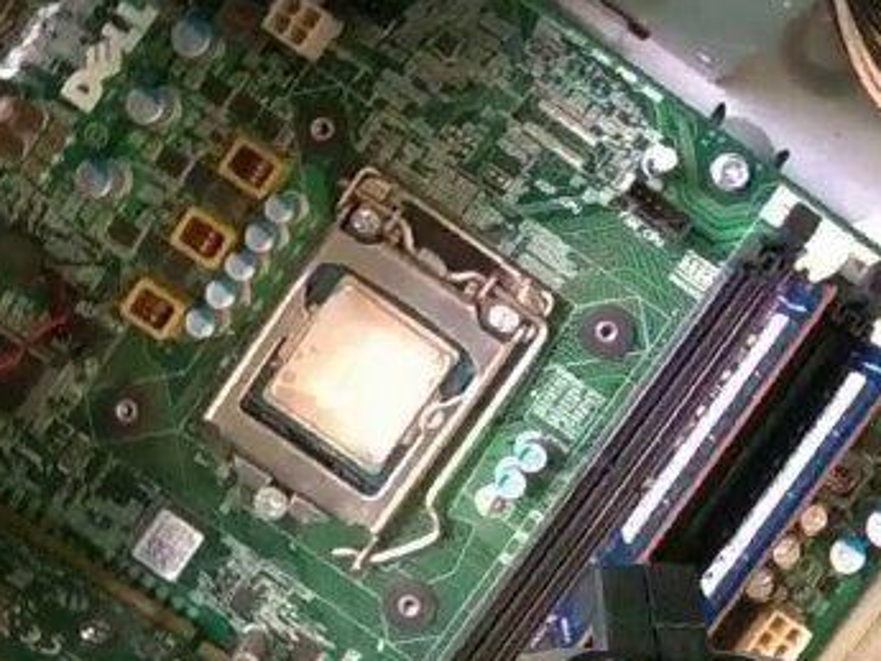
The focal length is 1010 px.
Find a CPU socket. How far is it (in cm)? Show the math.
Position in the image: (404, 333)
Edge pixels: (293, 492), (468, 234)
Apparent size = sqrt((468 - 293)^2 + (492 - 234)^2) = 312 px
Physical size: about 6.7 cm
Distance = focal length * physical size / apparent size = 1010 * 6.7 / 312 = 21.7 cm
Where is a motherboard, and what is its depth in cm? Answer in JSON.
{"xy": [297, 307], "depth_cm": 21.5}
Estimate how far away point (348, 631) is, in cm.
22.4
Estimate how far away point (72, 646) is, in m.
0.191
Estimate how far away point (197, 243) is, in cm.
21.2
